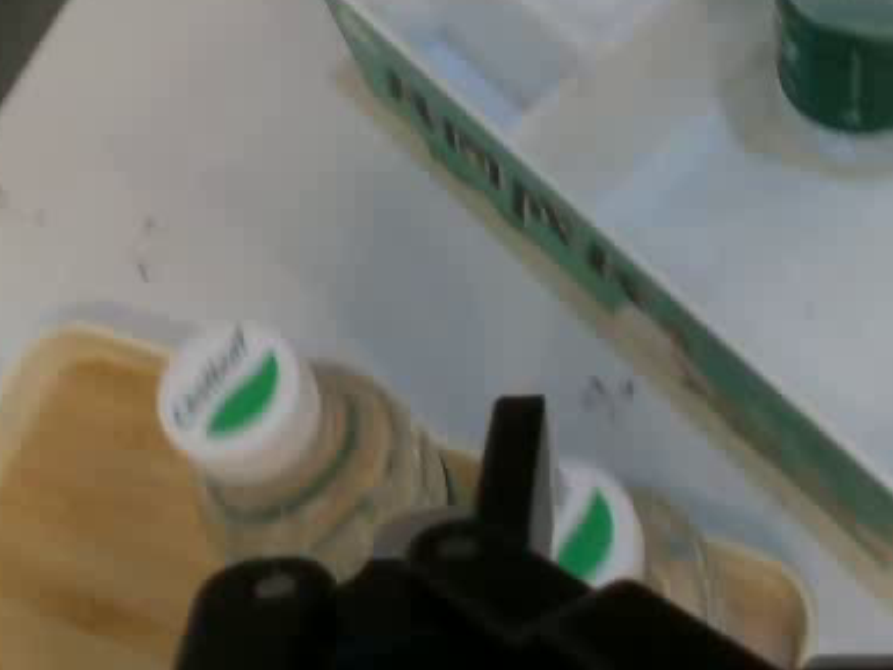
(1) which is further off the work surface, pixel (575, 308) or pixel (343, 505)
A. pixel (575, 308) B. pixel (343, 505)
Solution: B
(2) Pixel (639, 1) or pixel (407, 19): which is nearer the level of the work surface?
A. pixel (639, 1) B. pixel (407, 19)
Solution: B
